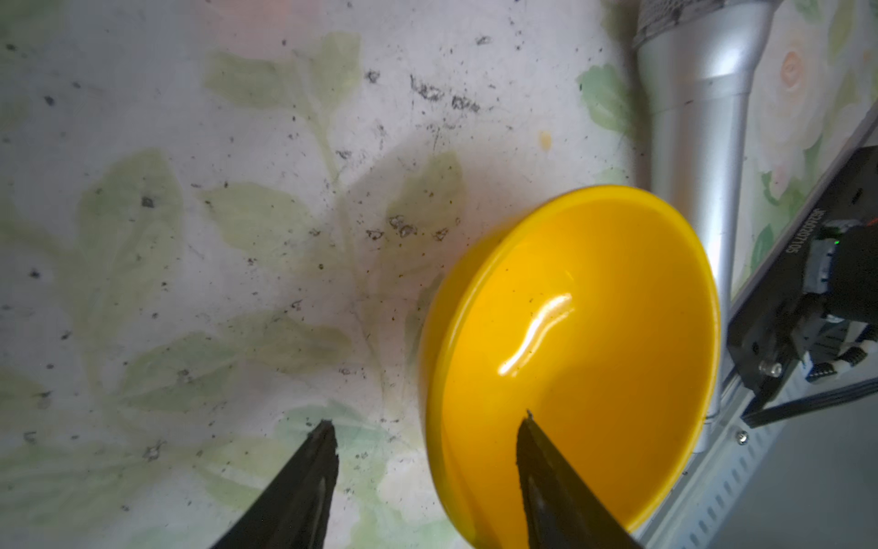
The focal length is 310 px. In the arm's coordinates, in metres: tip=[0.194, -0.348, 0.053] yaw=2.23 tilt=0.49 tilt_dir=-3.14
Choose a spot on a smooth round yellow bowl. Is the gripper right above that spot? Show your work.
Smooth round yellow bowl: pixel (571, 328)
Spot straight below the gripper: (425, 442)
Gap right in the image ≈ 0.079 m
Gap up in the image ≈ 0.020 m
Image right, in the arm's axes = (cos(yaw), sin(yaw)) = (cos(2.23), sin(2.23)) = (-0.612, 0.790)
Image up, in the arm's axes = (-sin(yaw), cos(yaw)) = (-0.790, -0.612)
Move = gap right * image right + gap up * image up = 0.079 * (-0.612, 0.790) + 0.020 * (-0.790, -0.612) = (-0.064, 0.050) m
Goal = tip + move = (0.194, -0.348) + (-0.064, 0.050) = (0.130, -0.298) m
Distance to move = sqrt((-0.064)^2 + 0.050^2) = 0.081 m
Lined up (within 0.02 m)? 0.081 >= 0.02, so no
